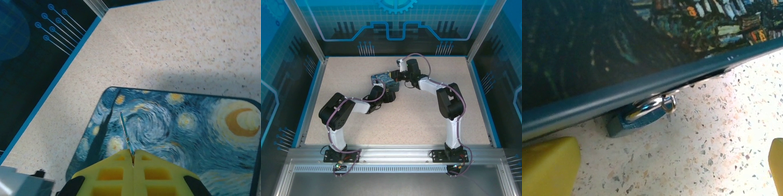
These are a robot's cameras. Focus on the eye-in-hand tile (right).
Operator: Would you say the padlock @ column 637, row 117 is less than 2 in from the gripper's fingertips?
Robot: Yes.
